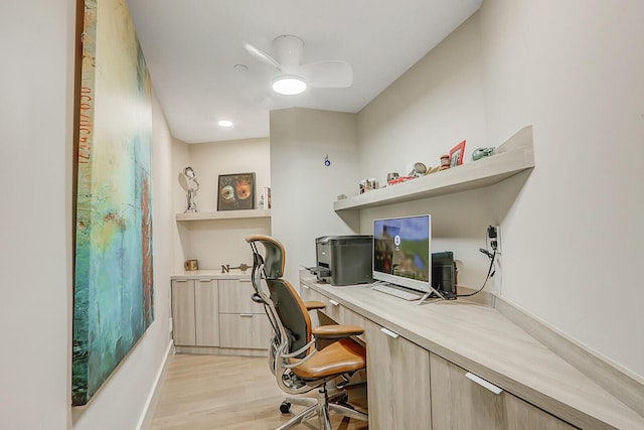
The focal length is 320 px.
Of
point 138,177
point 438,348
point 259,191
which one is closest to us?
point 438,348

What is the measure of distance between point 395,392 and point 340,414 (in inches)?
31.0

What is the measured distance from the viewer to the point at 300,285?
10.9 feet

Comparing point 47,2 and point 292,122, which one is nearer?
point 47,2

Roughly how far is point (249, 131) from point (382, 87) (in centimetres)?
192

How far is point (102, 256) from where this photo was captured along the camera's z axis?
120cm

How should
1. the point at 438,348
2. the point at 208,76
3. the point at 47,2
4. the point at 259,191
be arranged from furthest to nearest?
1. the point at 259,191
2. the point at 208,76
3. the point at 438,348
4. the point at 47,2

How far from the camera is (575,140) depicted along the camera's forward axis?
1.01 meters

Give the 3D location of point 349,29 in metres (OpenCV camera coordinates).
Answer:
(0.18, -1.21, 2.05)

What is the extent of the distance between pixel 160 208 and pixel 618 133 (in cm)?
311

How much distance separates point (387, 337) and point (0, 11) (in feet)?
5.59

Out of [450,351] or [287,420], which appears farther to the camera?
[287,420]

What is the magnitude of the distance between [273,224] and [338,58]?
177 cm

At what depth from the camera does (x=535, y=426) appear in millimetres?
813

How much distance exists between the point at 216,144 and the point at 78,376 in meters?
3.87

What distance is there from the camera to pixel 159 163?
298cm

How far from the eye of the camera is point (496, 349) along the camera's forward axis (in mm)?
1104

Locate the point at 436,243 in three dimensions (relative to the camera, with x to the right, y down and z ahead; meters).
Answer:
(0.84, 0.21, 2.32)

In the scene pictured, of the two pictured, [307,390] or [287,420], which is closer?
[307,390]

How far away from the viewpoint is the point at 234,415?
234 centimetres

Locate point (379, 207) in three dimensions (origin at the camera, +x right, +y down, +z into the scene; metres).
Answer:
(0.57, -0.07, 3.12)

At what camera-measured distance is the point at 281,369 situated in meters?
1.87

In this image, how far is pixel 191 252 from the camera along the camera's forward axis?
4.38 metres
